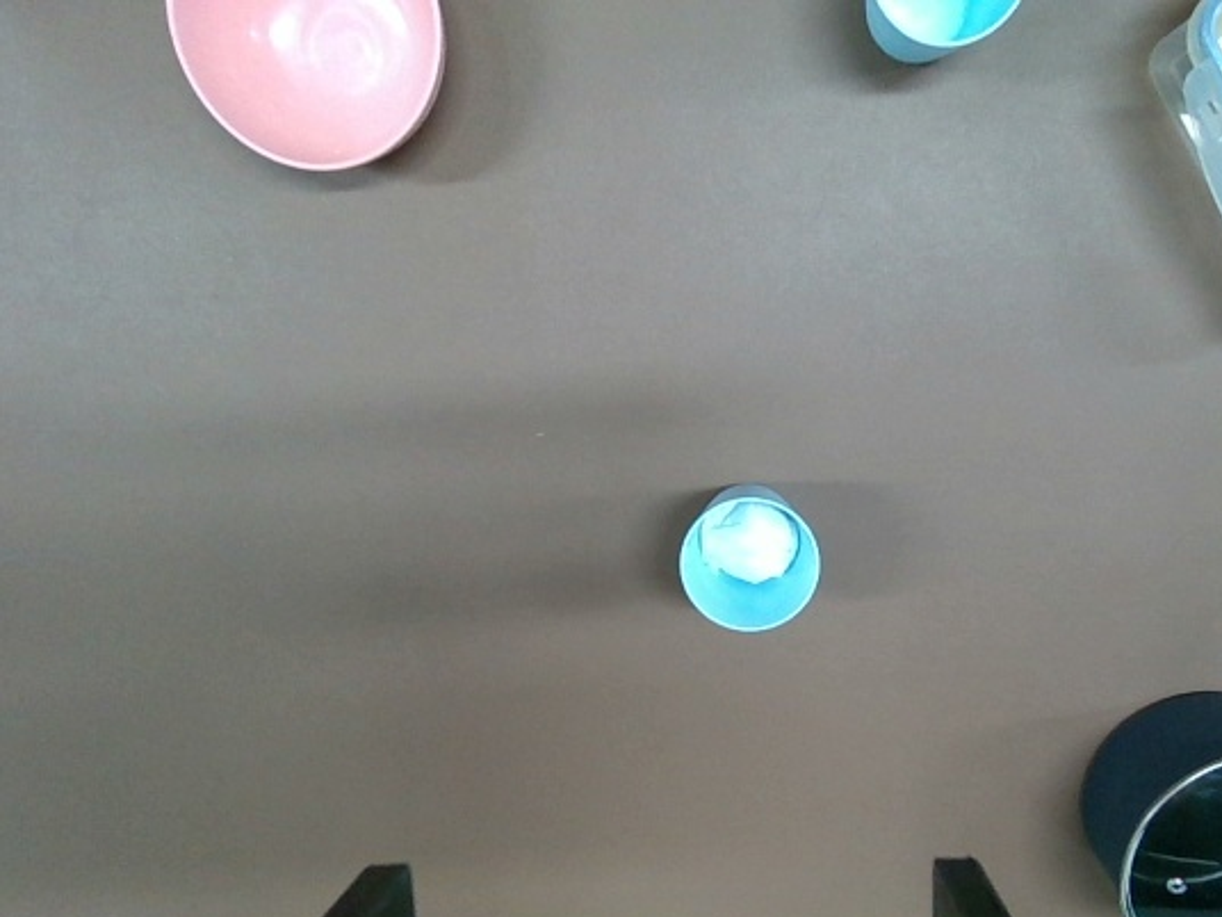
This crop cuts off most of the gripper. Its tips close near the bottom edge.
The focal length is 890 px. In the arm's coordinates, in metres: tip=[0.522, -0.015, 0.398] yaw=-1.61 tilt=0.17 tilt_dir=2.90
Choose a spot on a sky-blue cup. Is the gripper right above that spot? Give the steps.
Sky-blue cup: at (742, 605)
Going straight down, the gripper lands at: (733, 462)
Error right in the picture ≈ 0.006 m
Error up in the picture ≈ -0.078 m
Picture right, in the arm's axes = (cos(yaw), sin(yaw)) = (cos(-1.61), sin(-1.61)) = (-0.039, -0.999)
Picture up, in the arm's axes = (-sin(yaw), cos(yaw)) = (0.999, -0.039)
Move = error right · picture right + error up · picture up = 0.006 · (-0.039, -0.999) + (-0.078) · (0.999, -0.039) = (-0.078, -0.003) m
Goal = tip + move = (0.522, -0.015) + (-0.078, -0.003) = (0.444, -0.018) m
Length of the move = √((-0.078)² + (-0.003)²) = 0.078 m
Lined up (within 0.02 m)? 0.078 ≥ 0.02, so no
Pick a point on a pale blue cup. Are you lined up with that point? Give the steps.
Pale blue cup: at (903, 39)
Going straight down, the gripper lands at: (733, 462)
Error right in the picture ≈ 0.089 m
Error up in the picture ≈ 0.225 m
Picture right, in the arm's axes = (cos(yaw), sin(yaw)) = (cos(-1.61), sin(-1.61)) = (-0.039, -0.999)
Picture up, in the arm's axes = (-sin(yaw), cos(yaw)) = (0.999, -0.039)
Move = error right · picture right + error up · picture up = 0.089 · (-0.039, -0.999) + 0.225 · (0.999, -0.039) = (0.221, -0.098) m
Goal = tip + move = (0.522, -0.015) + (0.221, -0.098) = (0.743, -0.113) m
Length of the move = √(0.221² + (-0.098)²) = 0.242 m
Lined up (within 0.02 m)? 0.242 ≥ 0.02, so no
